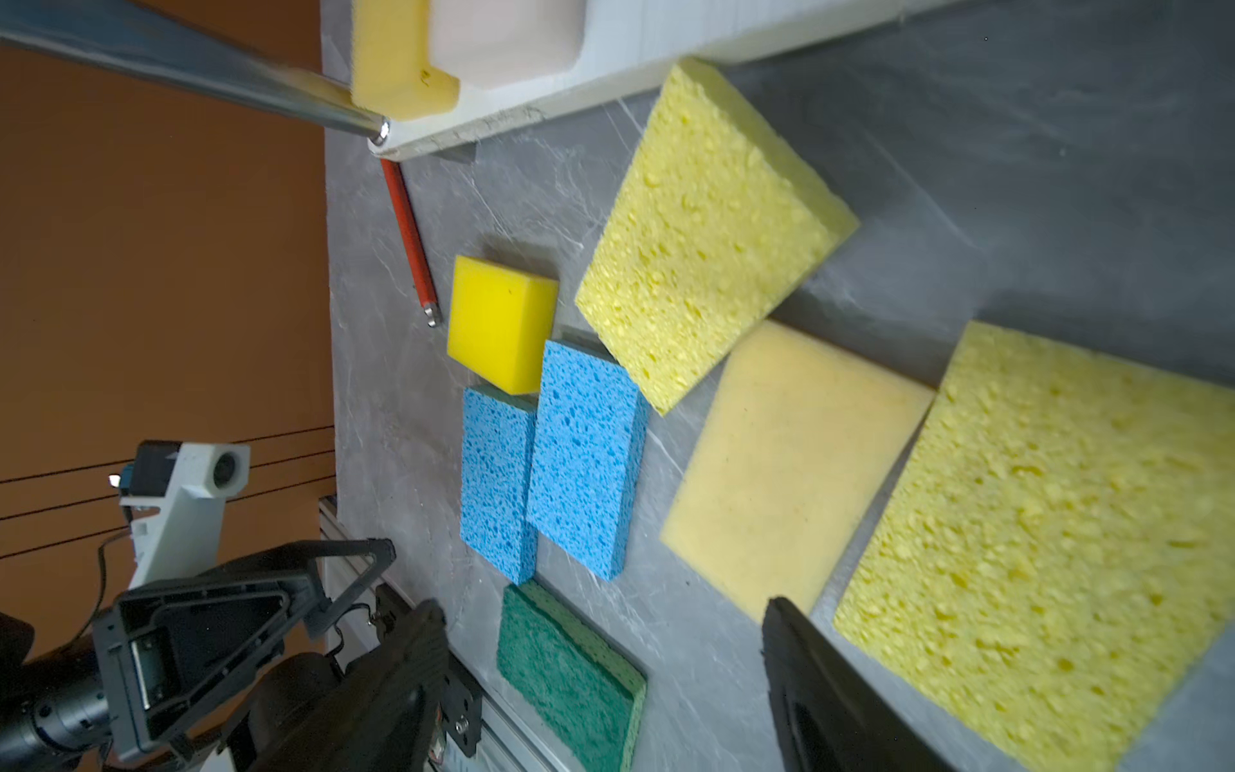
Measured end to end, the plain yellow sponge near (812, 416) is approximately 11.3 cm.
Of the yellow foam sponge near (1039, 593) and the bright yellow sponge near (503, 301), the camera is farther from the bright yellow sponge.
